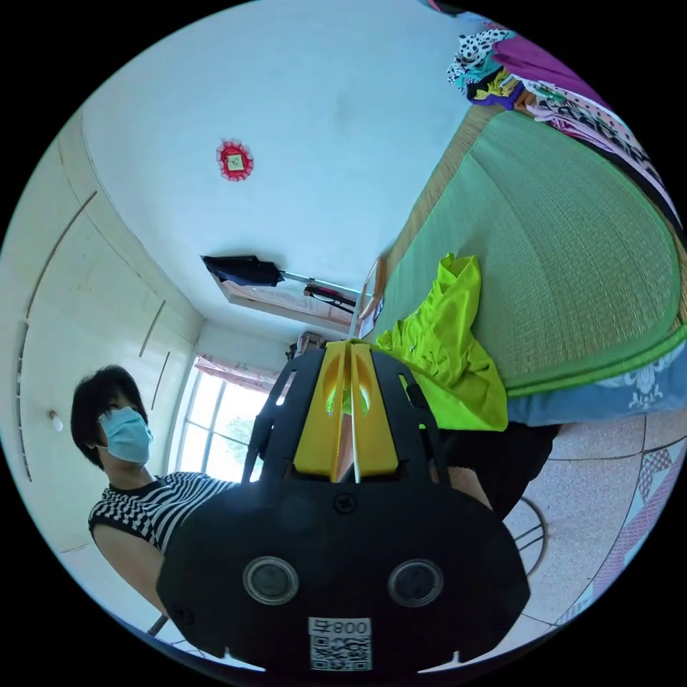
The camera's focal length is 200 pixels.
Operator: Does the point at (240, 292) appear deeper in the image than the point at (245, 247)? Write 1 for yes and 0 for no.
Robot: 1
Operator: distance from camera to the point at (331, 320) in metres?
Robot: It's about 3.85m away.
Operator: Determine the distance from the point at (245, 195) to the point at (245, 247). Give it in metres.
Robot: That's roughly 0.81m.
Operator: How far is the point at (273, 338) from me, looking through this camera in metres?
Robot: I'd estimate 4.96m.
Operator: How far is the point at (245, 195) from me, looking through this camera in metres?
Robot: Roughly 1.44m from the viewpoint.
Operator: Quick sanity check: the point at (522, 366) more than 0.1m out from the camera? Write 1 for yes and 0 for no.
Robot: 1
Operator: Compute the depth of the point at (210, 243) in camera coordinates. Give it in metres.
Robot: Roughly 2.11m from the viewpoint.
